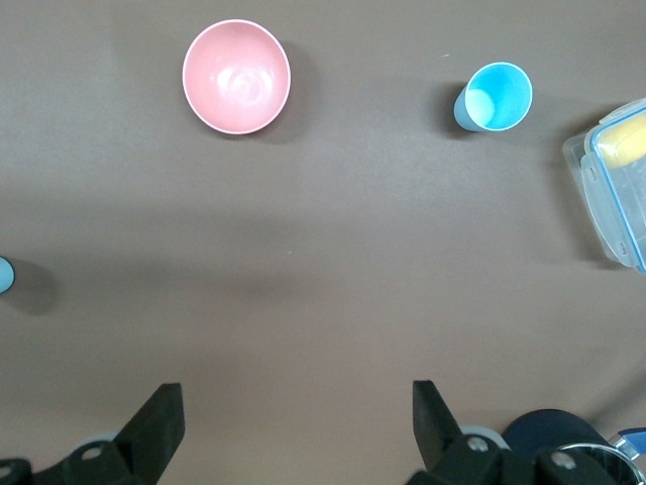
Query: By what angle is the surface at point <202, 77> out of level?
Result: 44°
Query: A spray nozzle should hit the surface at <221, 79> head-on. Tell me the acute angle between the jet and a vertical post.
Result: 24°
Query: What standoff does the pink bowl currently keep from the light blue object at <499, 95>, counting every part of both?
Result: 20.9 cm
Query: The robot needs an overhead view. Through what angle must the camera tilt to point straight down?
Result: 9°
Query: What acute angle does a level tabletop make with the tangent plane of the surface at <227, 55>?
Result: 35°
